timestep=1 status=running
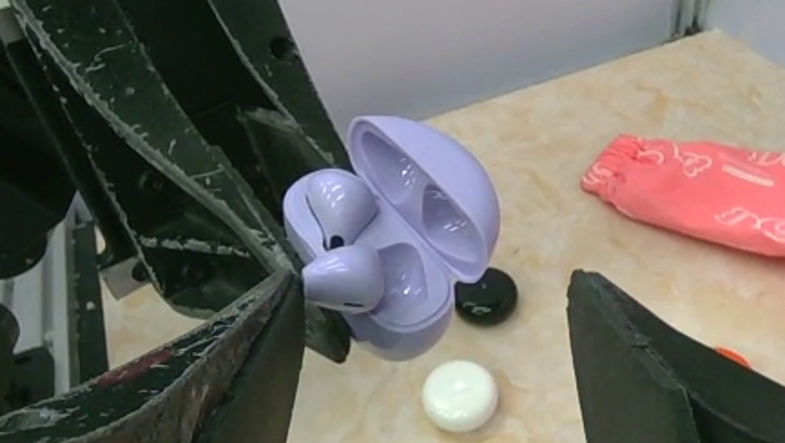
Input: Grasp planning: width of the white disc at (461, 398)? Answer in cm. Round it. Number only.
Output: 5
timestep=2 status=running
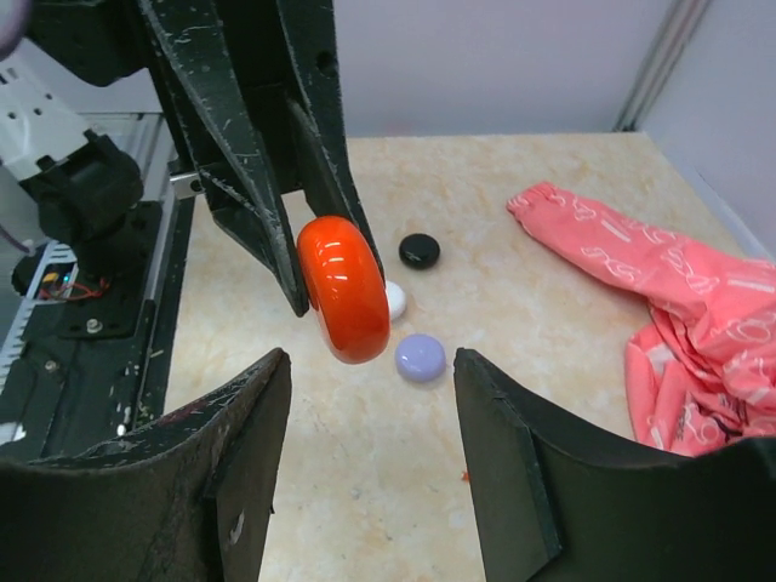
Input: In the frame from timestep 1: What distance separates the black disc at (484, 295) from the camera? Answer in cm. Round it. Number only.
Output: 52
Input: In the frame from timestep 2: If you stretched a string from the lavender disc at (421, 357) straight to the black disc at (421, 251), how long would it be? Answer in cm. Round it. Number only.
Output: 14
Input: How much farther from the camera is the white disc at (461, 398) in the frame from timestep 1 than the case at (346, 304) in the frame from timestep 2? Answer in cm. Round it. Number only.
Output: 31
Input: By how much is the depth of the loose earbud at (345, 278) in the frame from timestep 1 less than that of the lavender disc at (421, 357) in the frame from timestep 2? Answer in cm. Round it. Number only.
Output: 31
